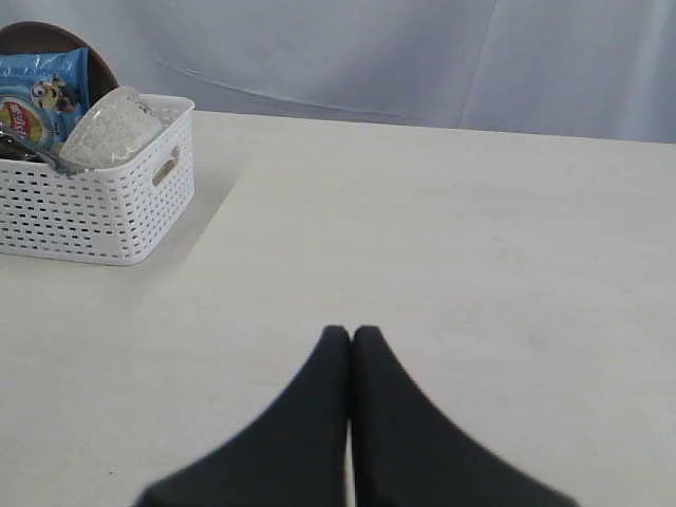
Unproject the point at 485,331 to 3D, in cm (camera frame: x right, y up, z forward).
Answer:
(10.4, -6.9, 36.5)

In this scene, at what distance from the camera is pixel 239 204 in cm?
49.3

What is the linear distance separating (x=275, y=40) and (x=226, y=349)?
1.891 feet

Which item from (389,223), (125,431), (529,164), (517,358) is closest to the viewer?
(125,431)

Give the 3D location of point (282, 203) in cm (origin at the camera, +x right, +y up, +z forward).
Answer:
(-5.2, 2.8, 49.7)

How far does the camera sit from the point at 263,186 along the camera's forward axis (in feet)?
1.72

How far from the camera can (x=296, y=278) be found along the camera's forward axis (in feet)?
1.33

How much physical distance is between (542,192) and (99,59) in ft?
1.43

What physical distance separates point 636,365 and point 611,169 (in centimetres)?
29.8

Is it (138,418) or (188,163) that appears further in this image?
(188,163)

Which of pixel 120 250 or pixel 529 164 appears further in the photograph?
pixel 529 164

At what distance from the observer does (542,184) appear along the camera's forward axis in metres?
0.55

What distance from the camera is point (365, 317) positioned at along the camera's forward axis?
37.3cm

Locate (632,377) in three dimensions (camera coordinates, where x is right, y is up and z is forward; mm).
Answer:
(189, -93, 337)

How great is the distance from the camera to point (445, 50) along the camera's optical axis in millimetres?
738

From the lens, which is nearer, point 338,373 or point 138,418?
point 338,373

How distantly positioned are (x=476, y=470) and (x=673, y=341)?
37.3cm

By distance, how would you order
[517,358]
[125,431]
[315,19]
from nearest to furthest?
[125,431], [517,358], [315,19]

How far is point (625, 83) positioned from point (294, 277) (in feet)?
1.86

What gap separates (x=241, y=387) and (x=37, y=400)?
118 millimetres

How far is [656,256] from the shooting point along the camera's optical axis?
0.45 meters

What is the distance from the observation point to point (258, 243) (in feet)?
1.45

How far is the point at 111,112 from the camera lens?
398 mm
